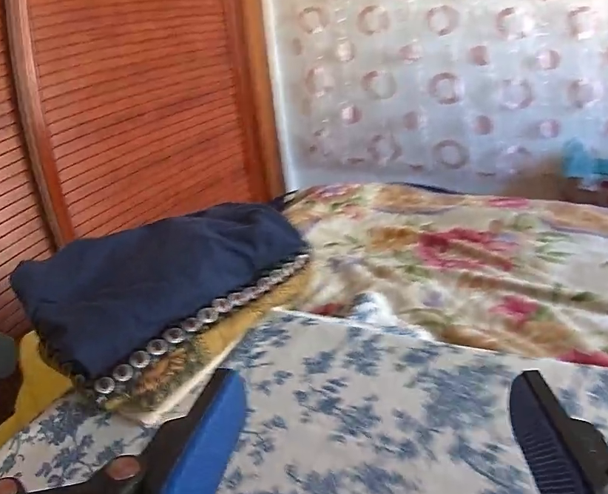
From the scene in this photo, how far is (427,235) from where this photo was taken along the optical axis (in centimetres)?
119.6

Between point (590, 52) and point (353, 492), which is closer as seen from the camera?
point (353, 492)

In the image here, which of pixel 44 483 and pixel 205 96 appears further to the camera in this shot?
pixel 205 96

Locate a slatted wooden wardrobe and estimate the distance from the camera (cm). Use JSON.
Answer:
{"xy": [84, 50], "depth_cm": 82.2}

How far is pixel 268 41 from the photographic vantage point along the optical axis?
2172 millimetres

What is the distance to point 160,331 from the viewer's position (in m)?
0.38

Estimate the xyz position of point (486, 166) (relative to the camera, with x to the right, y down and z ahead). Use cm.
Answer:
(79.9, -36.3, 191.5)

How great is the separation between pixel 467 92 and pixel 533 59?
1.084 feet

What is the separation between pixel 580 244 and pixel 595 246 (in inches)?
1.69

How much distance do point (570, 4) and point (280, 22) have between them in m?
1.35

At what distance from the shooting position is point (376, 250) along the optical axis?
3.859ft

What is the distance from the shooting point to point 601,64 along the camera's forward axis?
147.9cm

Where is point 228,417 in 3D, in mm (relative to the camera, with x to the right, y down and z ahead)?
(-20, 42, 109)

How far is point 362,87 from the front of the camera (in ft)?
6.73

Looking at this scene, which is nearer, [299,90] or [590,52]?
[590,52]

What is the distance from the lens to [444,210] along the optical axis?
51.71 inches

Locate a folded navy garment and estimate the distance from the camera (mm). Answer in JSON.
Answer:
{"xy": [158, 273], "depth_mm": 395}

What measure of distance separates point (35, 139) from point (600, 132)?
1.95m

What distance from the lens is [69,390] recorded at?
0.41m
